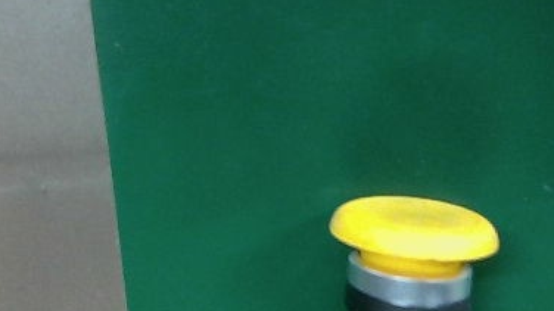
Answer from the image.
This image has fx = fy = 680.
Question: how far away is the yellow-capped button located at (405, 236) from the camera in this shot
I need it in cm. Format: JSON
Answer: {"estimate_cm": 15.3}

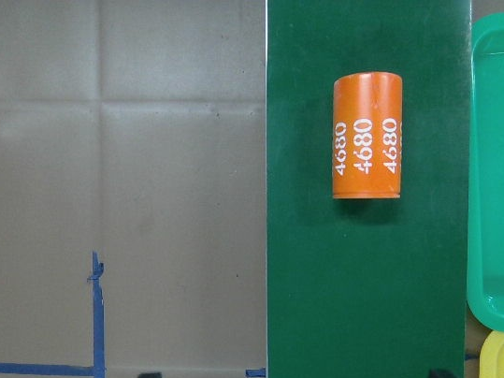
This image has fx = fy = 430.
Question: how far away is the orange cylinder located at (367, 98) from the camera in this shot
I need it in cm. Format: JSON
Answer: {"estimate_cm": 27.5}

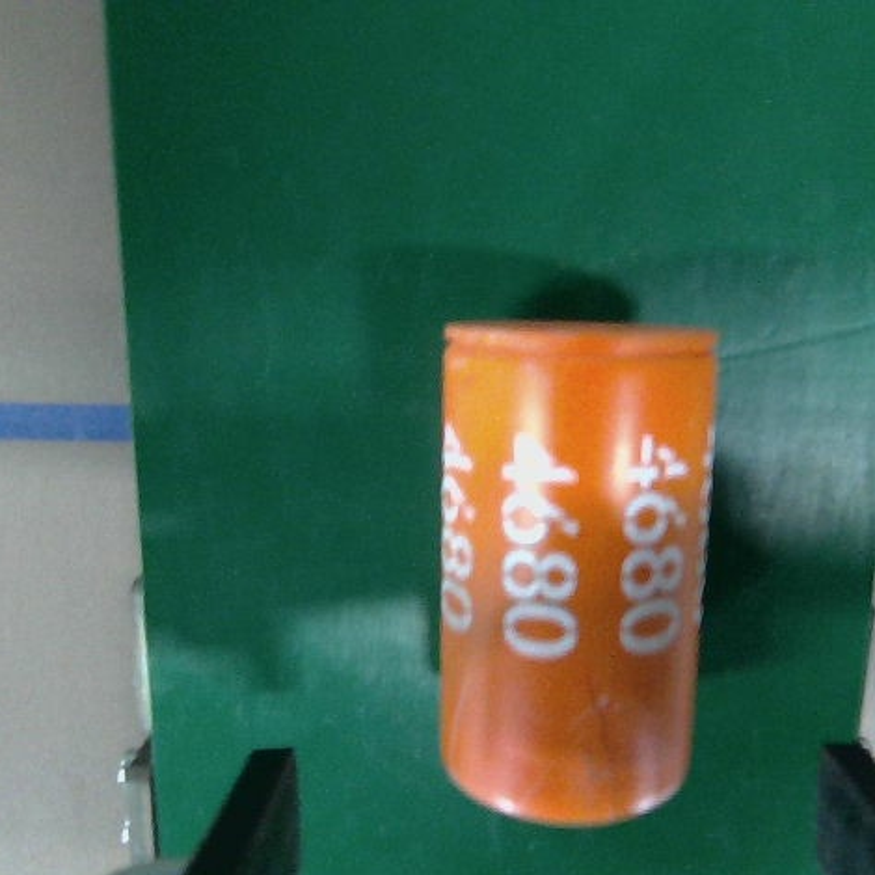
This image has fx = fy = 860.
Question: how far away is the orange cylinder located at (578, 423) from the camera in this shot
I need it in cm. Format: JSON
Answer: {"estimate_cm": 12.9}

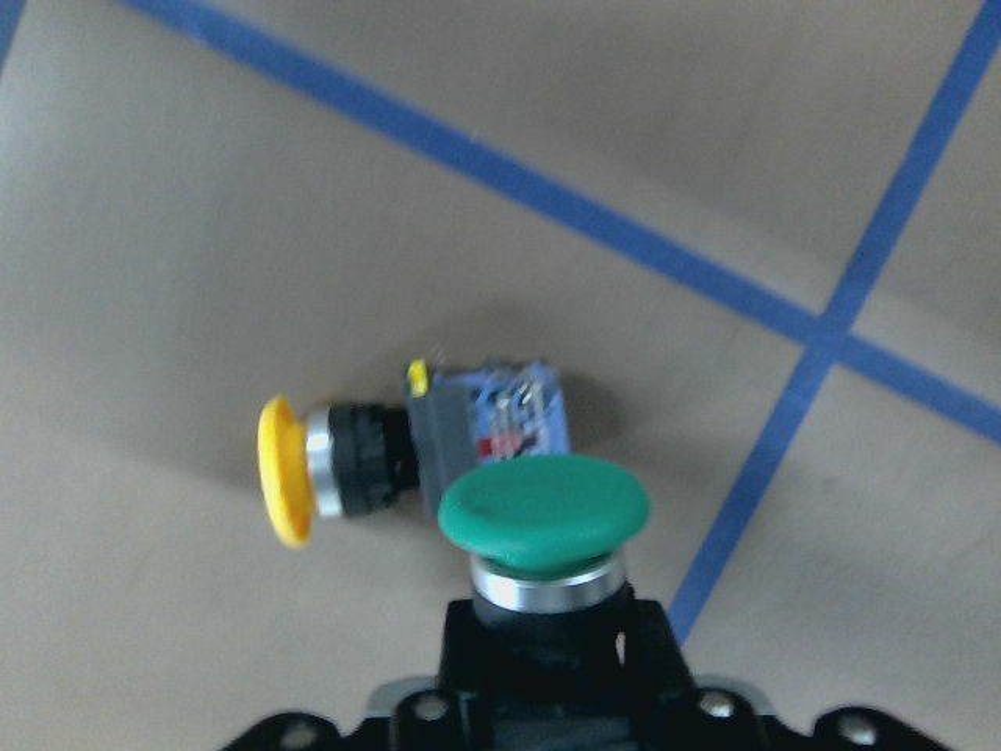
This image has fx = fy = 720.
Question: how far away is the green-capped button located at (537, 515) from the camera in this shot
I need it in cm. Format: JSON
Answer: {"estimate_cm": 13.6}

